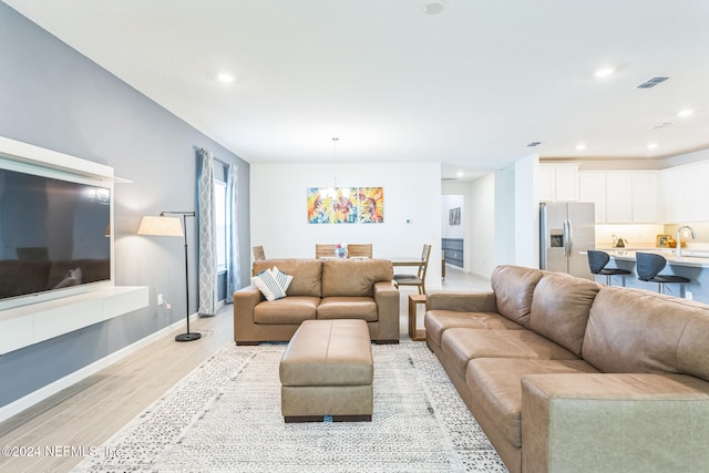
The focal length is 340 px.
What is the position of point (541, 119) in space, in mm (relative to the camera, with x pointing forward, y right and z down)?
(4402, 2419, -1522)

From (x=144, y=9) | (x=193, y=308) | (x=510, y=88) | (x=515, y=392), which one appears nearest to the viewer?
(x=515, y=392)

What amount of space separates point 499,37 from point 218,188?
15.3 feet

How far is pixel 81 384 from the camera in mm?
2641

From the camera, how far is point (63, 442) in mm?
1914

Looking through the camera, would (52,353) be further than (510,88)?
No

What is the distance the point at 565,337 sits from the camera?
2162 millimetres

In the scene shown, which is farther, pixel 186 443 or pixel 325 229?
pixel 325 229

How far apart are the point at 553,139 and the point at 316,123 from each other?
12.2ft

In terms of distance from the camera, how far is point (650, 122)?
15.0 feet

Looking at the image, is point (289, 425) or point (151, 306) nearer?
point (289, 425)

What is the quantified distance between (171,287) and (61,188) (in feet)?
6.05

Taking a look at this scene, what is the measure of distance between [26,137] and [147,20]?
116 cm

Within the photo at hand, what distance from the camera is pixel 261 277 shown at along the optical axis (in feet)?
12.4

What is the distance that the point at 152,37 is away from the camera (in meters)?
2.54

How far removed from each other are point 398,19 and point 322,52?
2.33 ft

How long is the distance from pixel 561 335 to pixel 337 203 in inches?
212

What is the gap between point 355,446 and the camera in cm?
184

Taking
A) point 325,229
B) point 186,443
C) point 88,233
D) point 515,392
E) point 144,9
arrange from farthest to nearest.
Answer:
1. point 325,229
2. point 88,233
3. point 144,9
4. point 186,443
5. point 515,392

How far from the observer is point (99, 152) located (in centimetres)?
299

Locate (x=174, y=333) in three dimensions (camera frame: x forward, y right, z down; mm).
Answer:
(3979, -2109, 1142)

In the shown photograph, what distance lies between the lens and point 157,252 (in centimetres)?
383

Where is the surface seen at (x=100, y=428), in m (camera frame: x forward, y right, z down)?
(2.05, -1.54, 1.16)
